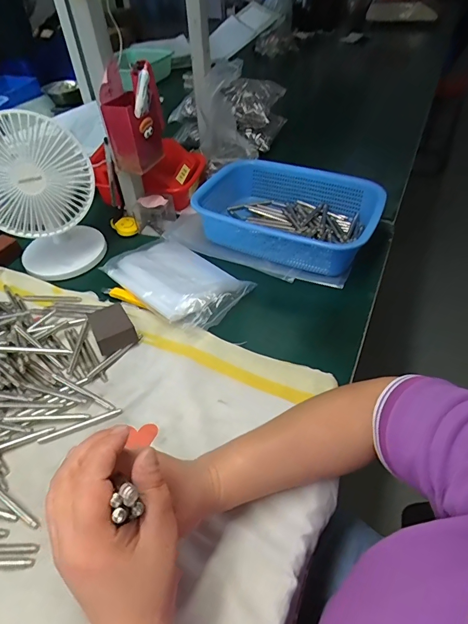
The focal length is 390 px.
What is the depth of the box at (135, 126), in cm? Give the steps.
Opposite edges: (114, 59), (140, 175)
True span ~ 18.6 cm
Span in pixels = sqrt((140 - 114)**2 + (175 - 59)**2) = 119 px
Depth = focal length * true span / span in pixels = 390 * 18.6 / 119 = 61.0 cm
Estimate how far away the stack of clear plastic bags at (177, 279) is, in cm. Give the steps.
Opposite edges: (109, 259), (223, 319)
True span ~ 19.4 cm
Span in pixels = sqrt((223 - 109)**2 + (319 - 259)**2) = 129 px
Depth = focal length * true span / span in pixels = 390 * 19.4 / 129 = 58.7 cm
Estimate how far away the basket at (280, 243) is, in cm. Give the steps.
Opposite edges: (197, 190), (371, 235)
True span ~ 30.4 cm
Span in pixels = sqrt((371 - 197)**2 + (235 - 190)**2) = 180 px
Depth = focal length * true span / span in pixels = 390 * 30.4 / 180 = 65.9 cm
